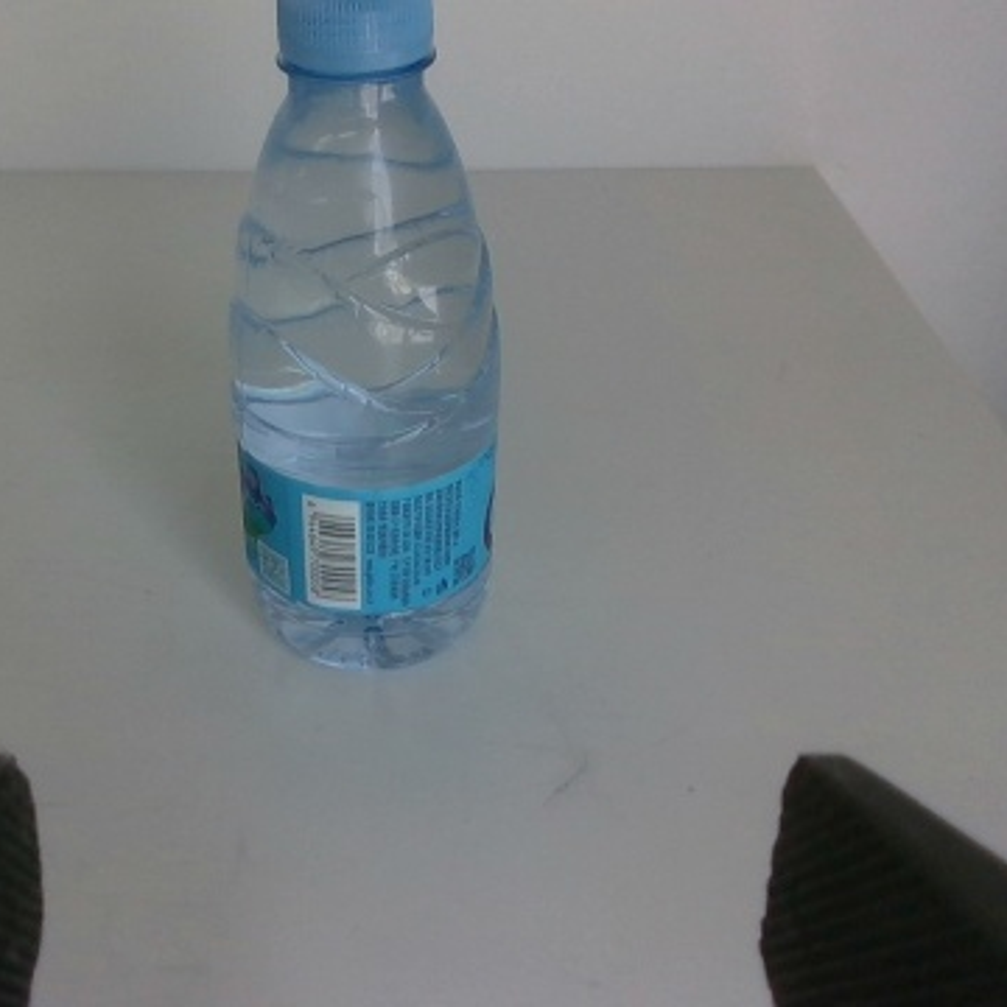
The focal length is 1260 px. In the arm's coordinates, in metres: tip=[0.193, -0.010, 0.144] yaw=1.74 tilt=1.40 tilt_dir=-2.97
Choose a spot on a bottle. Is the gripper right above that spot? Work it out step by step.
Bottle: at (362, 311)
Where the gripper would land: below the image
Offset right in the image ~ 0.000 m
Offset up in the image ~ 0.166 m
Image right, in the arm's axes = (cos(yaw), sin(yaw)) = (cos(1.74), sin(1.74)) = (-0.168, 0.986)
Image up, in the arm's axes = (-sin(yaw), cos(yaw)) = (-0.986, -0.168)
Move = offset right * image right + offset up * image up = 0.000 * (-0.168, 0.986) + 0.166 * (-0.986, -0.168) = (-0.164, -0.028) m
Goal = tip + move = (0.193, -0.010) + (-0.164, -0.028) = (0.029, -0.038) m
Distance to move = sqrt((-0.164)**2 + (-0.028)**2) = 0.166 m
Lined up (within 0.02 m)? 0.166 >= 0.02, so no
